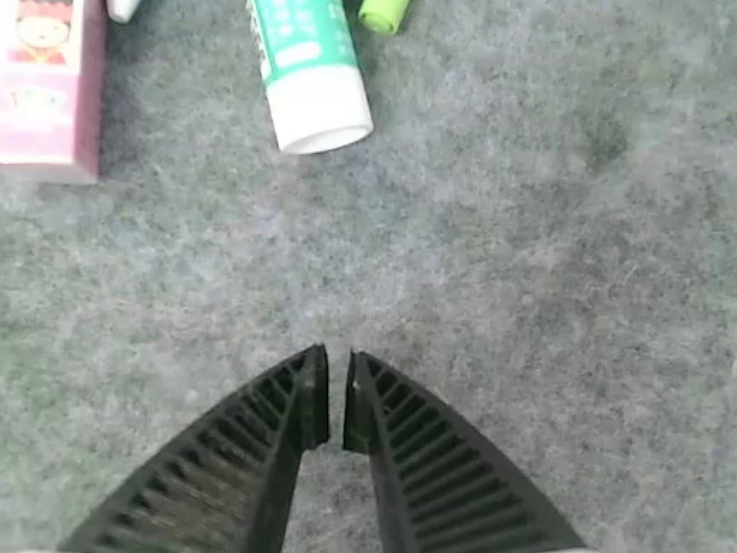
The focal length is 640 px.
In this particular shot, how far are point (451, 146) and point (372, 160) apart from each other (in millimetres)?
21

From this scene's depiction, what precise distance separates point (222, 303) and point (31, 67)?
6.7cm

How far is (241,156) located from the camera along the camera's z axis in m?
0.16

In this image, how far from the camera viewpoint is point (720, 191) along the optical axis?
0.550 ft

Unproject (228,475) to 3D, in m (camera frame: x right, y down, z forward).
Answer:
(-0.021, 0.030, 0.096)

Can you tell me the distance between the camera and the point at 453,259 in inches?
6.32

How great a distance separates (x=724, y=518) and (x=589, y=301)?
2.57 inches

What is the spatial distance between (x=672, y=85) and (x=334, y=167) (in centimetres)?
9.3

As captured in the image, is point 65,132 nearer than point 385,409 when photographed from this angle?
No

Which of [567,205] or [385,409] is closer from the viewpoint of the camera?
[385,409]

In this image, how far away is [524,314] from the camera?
0.16 metres

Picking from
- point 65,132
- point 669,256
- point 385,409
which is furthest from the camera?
point 669,256

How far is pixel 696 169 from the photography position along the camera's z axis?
0.17 meters

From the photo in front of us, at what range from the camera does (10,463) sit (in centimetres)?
14.9

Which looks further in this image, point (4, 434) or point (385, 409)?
point (4, 434)

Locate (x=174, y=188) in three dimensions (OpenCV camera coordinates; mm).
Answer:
(-47, -21, 156)

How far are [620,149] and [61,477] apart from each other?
0.16 metres

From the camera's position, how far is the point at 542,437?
0.524 ft

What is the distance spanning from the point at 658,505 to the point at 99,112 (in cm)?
16.9

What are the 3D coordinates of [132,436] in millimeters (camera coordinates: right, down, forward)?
(-55, 37, 152)

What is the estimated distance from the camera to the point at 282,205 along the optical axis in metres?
0.16

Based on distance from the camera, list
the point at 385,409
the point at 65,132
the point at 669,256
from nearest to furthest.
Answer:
the point at 385,409, the point at 65,132, the point at 669,256

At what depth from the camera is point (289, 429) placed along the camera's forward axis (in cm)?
11.3
